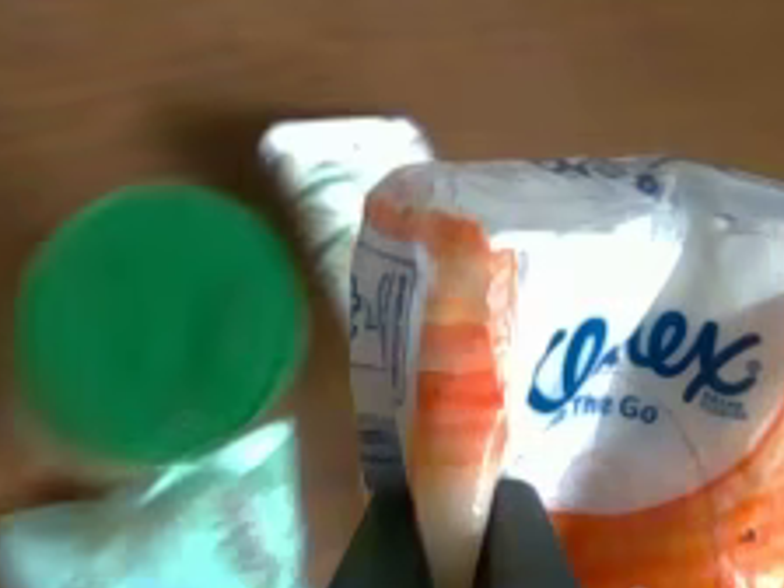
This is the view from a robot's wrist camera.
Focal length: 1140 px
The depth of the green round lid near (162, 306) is 26.9 cm.
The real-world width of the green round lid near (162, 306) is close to 6.6 cm.
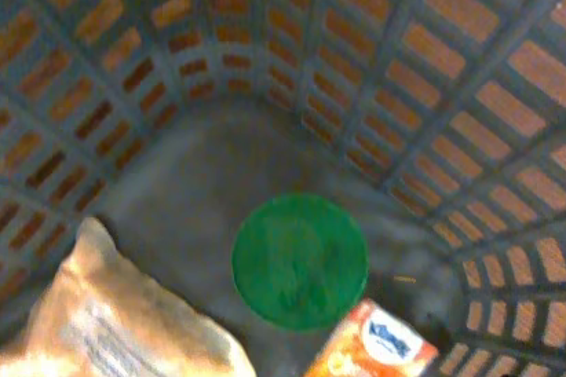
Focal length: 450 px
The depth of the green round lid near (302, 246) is 21.2 cm.
